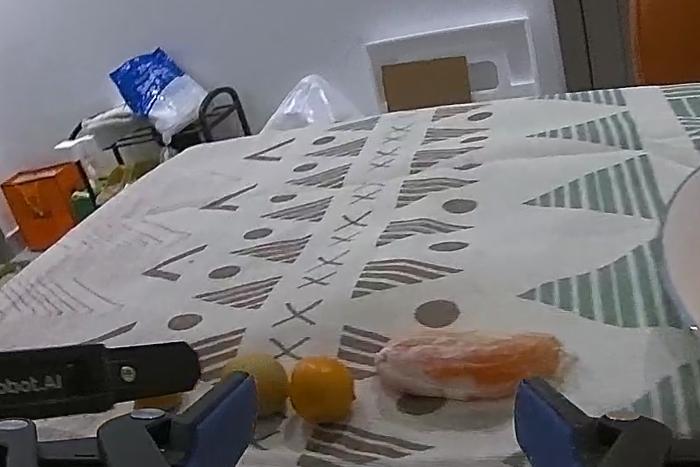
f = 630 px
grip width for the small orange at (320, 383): 2.4 cm
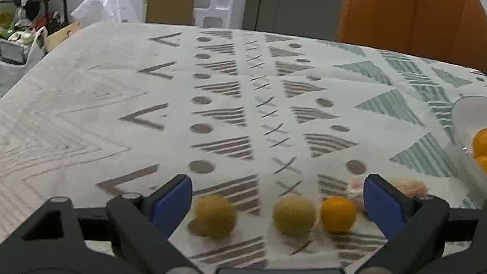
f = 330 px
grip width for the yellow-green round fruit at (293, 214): 2.8 cm
